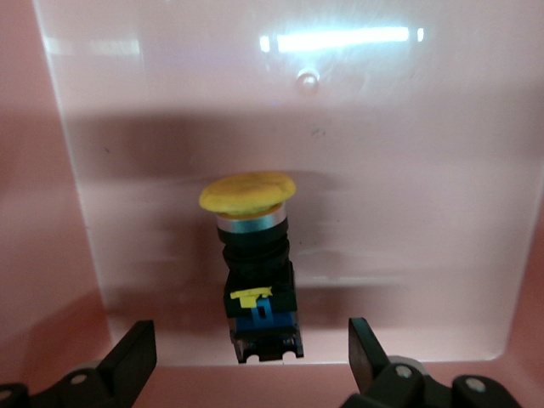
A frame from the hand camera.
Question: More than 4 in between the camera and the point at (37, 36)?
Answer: Yep.

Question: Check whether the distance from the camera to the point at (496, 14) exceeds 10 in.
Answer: Nope.

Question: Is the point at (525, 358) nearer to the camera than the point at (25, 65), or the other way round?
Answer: The point at (25, 65).

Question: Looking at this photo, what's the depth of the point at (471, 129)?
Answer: 5.6 in.

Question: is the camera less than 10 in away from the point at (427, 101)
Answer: Yep.

